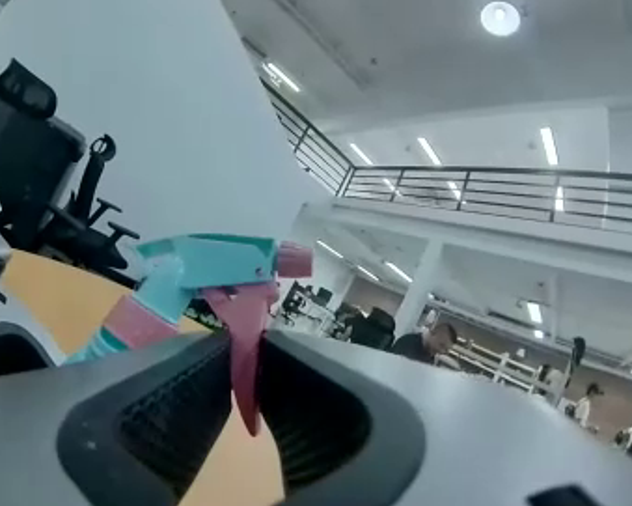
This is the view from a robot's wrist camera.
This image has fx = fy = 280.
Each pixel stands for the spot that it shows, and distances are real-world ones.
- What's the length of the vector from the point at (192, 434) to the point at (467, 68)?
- Around 4.70 m.
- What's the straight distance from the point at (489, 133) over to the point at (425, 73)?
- I get 1.36 m.
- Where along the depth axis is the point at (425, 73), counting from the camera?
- Estimated at 3.76 m.
